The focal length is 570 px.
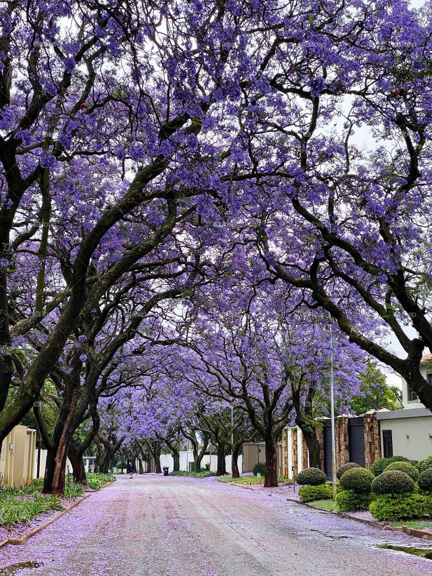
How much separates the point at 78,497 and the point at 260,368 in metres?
8.38

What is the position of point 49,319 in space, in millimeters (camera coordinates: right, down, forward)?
(-4801, 914, 16531)

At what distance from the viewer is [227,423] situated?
35.6 meters

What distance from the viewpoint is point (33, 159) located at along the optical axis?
32.2ft

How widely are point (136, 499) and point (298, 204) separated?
467 inches

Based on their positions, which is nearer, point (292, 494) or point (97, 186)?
point (97, 186)

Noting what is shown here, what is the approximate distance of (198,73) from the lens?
654cm

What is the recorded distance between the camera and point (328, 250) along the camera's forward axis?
10906mm

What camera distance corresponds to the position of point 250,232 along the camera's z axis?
13383mm

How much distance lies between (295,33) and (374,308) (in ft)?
16.7

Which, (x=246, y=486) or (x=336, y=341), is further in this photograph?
(x=246, y=486)

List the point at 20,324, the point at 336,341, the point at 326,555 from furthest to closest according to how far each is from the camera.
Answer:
1. the point at 336,341
2. the point at 20,324
3. the point at 326,555

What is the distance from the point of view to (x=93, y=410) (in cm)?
2073

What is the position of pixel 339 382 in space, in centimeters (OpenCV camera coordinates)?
(473, 363, 2200)

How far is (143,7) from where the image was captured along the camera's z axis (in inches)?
202

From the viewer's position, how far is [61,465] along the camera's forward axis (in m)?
16.3

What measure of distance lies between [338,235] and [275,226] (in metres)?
2.03

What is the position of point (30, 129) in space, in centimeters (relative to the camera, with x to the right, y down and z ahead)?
(-242, -206, 748)

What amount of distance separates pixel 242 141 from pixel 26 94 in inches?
130

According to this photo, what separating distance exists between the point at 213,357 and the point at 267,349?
2.92 meters

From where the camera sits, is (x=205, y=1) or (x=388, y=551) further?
(x=388, y=551)

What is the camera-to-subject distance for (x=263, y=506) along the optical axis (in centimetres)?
1584

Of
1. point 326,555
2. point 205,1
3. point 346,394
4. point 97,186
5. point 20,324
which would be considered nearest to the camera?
point 205,1
